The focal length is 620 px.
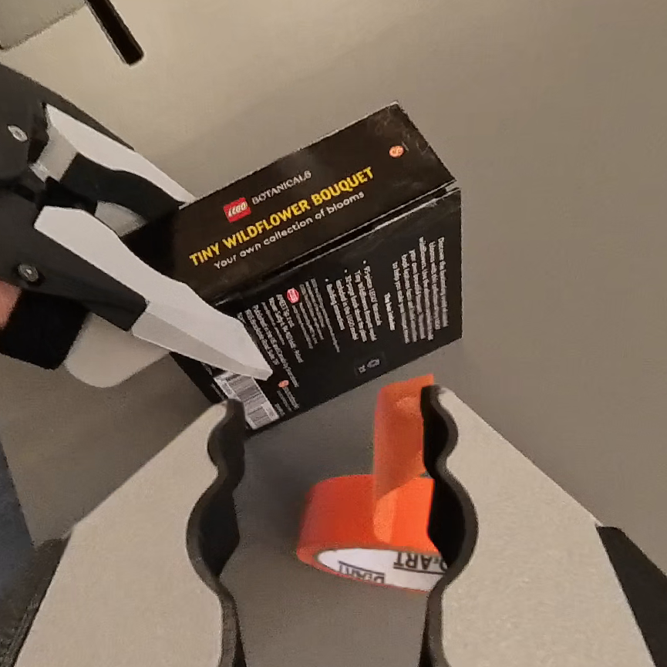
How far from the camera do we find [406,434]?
182 millimetres

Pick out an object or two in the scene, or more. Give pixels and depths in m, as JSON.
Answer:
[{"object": "box", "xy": [320, 262], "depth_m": 0.252}]

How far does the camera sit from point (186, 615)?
7.4 cm

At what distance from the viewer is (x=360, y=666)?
26.3cm

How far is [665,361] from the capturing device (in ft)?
1.038

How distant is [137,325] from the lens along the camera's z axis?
0.718 feet

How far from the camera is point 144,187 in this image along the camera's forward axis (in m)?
0.275

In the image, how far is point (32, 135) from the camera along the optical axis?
22.8 centimetres
